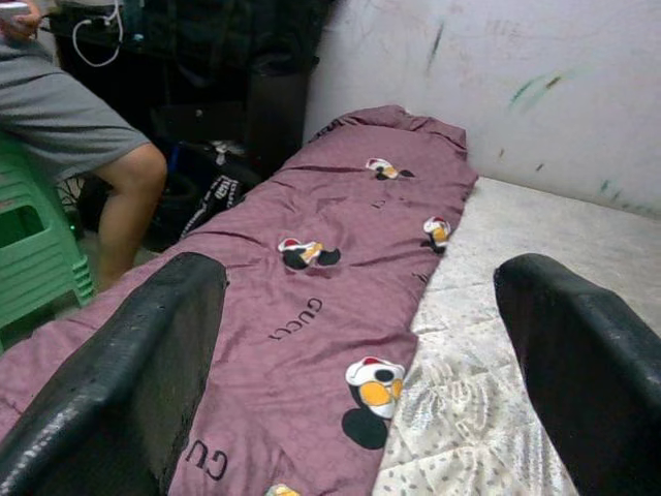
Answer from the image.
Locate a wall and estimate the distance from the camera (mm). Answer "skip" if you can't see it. [536, 71], 1192 mm
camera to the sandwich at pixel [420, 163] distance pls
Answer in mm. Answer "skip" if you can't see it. skip
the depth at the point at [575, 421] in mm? Around 74 mm.
